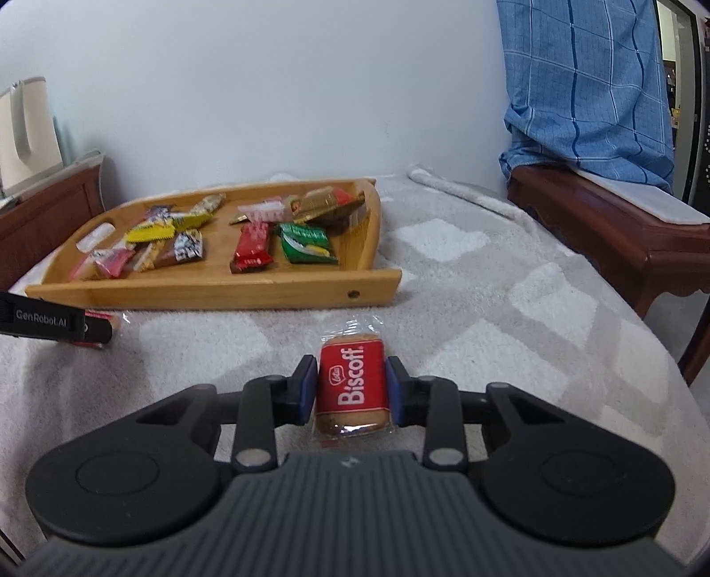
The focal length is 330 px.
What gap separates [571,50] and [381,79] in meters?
0.406

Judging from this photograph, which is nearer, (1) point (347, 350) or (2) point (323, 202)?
(1) point (347, 350)

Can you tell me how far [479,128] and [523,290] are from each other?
511 mm

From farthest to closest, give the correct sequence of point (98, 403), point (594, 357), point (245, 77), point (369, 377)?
point (245, 77), point (594, 357), point (98, 403), point (369, 377)

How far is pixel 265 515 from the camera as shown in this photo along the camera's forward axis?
41 millimetres

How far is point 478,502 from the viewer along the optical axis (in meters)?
0.043

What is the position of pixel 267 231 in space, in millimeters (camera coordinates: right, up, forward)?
(-76, 46, 294)

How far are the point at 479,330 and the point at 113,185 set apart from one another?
89.5cm

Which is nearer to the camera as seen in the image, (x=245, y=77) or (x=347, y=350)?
(x=347, y=350)

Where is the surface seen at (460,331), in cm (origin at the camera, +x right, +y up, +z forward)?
(7.2, -3.3, 20.9)

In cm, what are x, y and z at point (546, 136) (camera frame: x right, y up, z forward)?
(35.6, 26.6, 48.6)

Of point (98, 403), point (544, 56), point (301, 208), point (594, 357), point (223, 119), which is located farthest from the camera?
point (223, 119)

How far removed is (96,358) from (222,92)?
1.985 feet

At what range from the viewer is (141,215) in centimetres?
41.3

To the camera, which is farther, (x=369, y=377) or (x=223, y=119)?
(x=223, y=119)

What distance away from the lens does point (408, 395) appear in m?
0.097

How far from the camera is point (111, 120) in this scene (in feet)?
1.921

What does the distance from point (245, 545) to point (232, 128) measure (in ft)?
2.407

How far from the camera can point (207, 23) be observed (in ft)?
1.597

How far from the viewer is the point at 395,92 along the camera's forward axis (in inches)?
22.87

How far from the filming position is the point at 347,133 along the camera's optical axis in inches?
24.86

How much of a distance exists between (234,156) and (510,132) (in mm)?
590

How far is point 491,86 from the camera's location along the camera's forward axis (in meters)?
0.555
